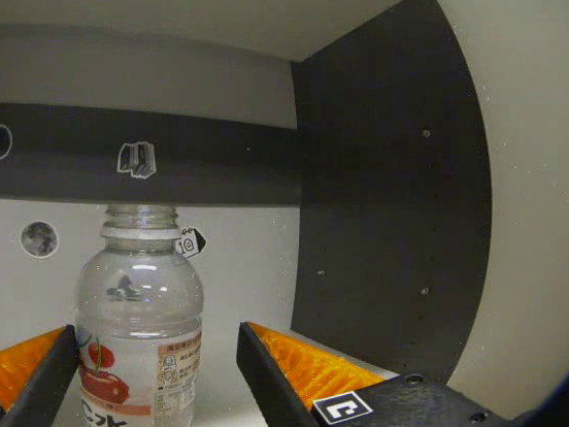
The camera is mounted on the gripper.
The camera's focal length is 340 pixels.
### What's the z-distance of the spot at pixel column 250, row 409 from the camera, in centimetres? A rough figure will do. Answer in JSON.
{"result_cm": 40}

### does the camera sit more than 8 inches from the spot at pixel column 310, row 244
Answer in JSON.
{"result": true}

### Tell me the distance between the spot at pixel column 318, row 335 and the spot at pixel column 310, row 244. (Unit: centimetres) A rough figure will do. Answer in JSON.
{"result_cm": 13}

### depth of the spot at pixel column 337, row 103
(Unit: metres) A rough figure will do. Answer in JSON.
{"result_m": 0.37}

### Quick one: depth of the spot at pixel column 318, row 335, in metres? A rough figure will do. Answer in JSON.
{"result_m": 0.40}

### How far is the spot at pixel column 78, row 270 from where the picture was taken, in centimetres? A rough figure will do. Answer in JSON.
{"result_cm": 28}

